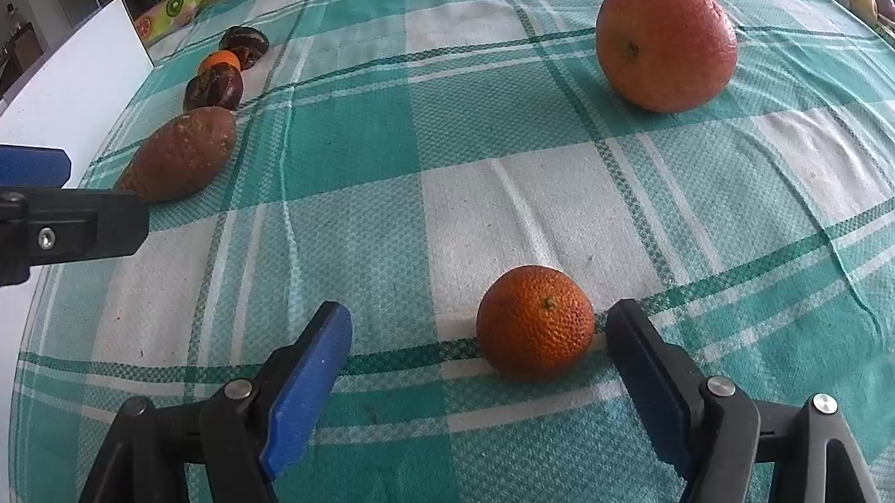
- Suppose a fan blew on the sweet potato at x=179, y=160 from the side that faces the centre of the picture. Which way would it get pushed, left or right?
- left
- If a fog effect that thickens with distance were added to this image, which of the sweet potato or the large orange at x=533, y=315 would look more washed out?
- the sweet potato
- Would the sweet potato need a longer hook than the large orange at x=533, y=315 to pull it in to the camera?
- yes
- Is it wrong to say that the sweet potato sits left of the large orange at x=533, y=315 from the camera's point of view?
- no
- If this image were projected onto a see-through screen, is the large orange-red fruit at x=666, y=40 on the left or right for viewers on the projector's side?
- right
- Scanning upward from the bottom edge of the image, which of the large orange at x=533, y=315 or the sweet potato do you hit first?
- the large orange
